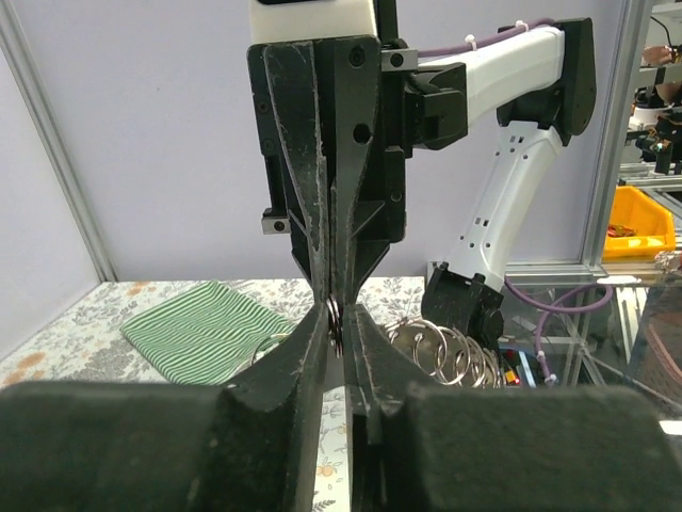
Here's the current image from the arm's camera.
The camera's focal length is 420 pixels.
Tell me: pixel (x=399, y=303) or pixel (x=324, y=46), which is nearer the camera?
pixel (x=324, y=46)
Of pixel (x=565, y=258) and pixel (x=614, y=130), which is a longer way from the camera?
pixel (x=565, y=258)
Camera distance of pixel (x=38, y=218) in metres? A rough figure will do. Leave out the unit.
0.80
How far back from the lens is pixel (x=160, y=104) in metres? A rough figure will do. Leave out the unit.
0.77
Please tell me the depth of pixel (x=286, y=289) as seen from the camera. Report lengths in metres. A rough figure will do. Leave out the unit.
0.80
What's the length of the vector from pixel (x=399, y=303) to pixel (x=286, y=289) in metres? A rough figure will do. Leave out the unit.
0.22
